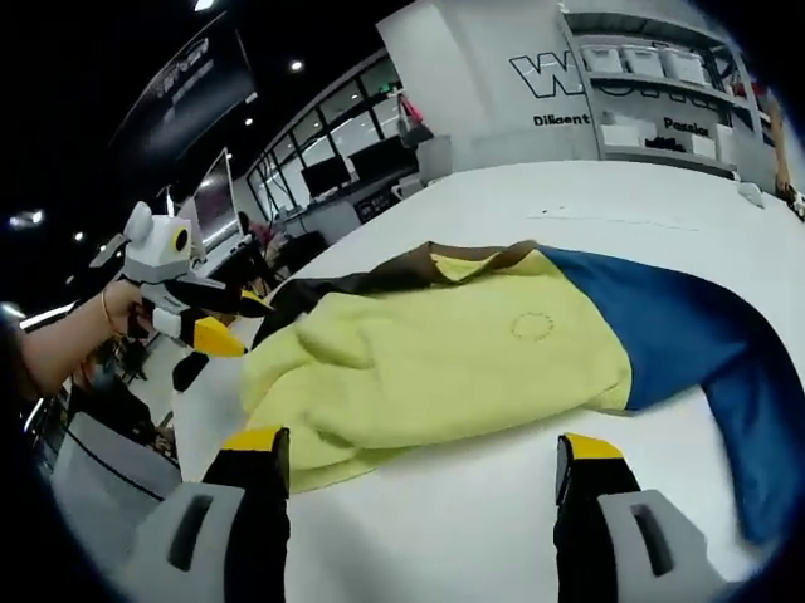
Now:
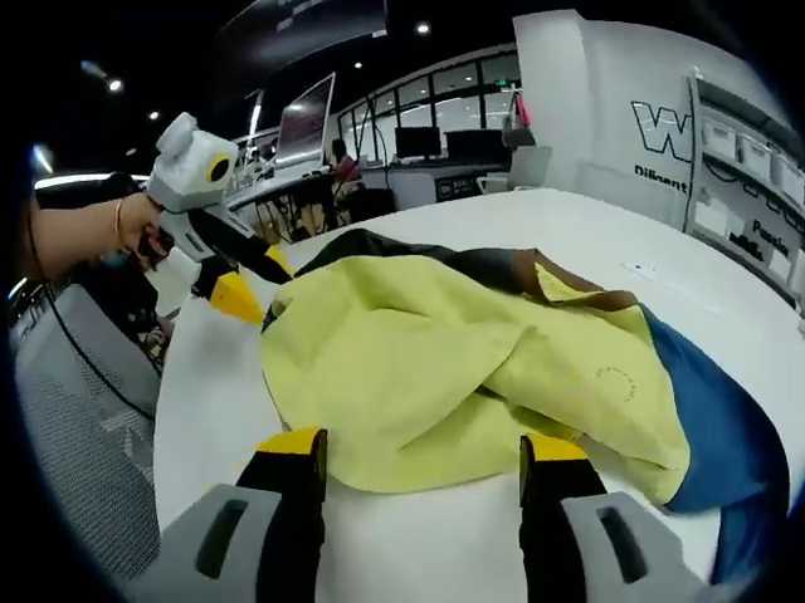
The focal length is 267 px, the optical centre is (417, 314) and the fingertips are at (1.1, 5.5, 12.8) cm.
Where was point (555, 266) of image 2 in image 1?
[452, 249]
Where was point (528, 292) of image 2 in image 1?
[435, 281]
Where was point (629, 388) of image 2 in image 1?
[547, 324]
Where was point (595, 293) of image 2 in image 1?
[493, 256]
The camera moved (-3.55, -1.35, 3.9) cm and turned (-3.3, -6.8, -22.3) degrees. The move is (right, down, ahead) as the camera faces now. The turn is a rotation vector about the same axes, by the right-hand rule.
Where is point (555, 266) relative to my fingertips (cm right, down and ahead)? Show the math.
In image 1: (452, 249)
Lens distortion: too large to triangulate
Depth ≈ 23.8 cm
Right of the camera ≈ 13.8 cm
Down from the camera ≈ -4.8 cm
From the fingertips = (right, down, depth) - fingertips = (13.8, -4.8, 23.8) - (1.1, 5.5, 12.8) = (12.7, -10.3, 11.0) cm
If I closed now, would that point be between the fingertips? no
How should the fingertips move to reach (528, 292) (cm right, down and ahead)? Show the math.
In image 1: (435, 281)
Lens distortion: too large to triangulate
Depth ≈ 23.5 cm
Right of the camera ≈ 10.5 cm
Down from the camera ≈ -2.1 cm
From the fingertips = (right, down, depth) - fingertips = (10.5, -2.1, 23.5) - (1.1, 5.5, 12.8) = (9.4, -7.6, 10.7) cm
If I closed now, would that point be between the fingertips? no
